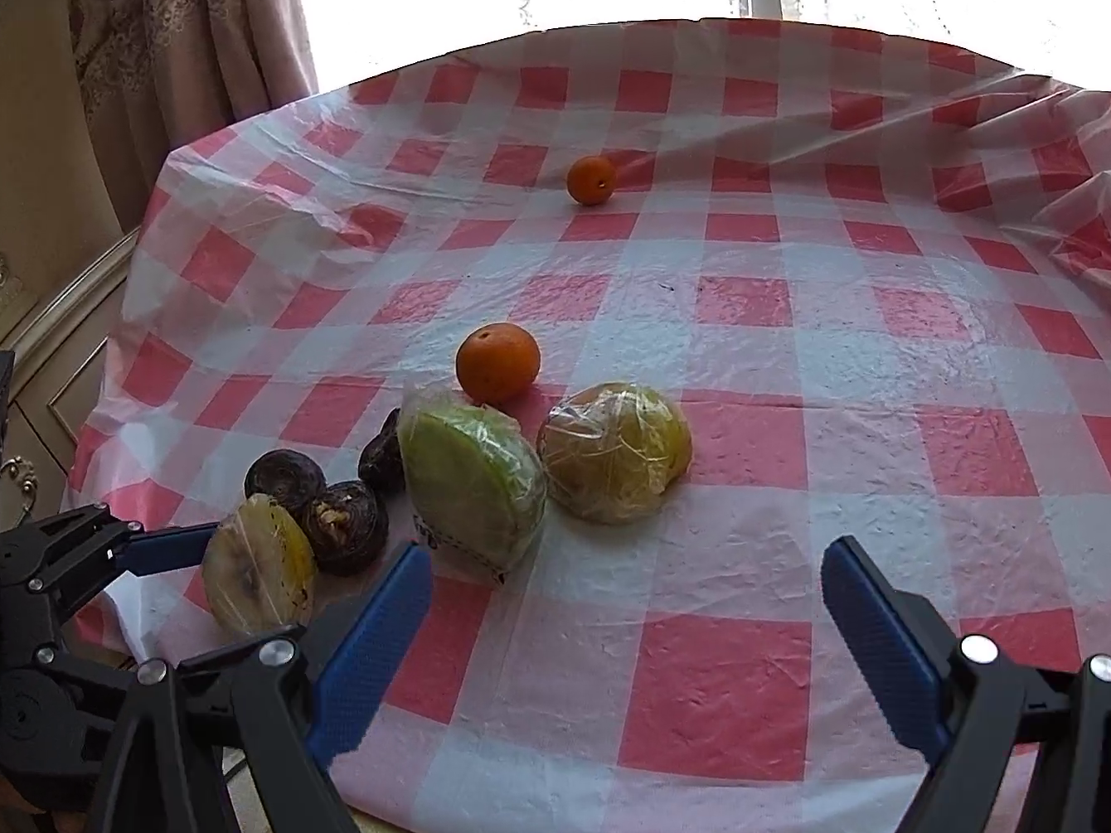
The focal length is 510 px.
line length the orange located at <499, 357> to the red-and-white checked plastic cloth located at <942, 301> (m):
0.27
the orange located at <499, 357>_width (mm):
42
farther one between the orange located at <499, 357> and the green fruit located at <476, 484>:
orange
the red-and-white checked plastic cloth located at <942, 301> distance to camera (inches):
11
